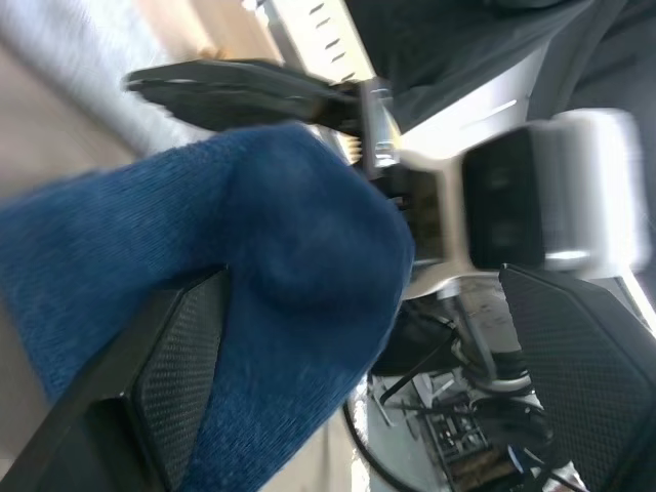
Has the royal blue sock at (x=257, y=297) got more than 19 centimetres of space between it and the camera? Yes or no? No
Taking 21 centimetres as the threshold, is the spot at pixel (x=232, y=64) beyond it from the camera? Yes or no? No
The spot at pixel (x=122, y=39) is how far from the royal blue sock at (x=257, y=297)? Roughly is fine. Just about 13 centimetres.
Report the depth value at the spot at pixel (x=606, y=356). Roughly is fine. The depth is 6 centimetres.
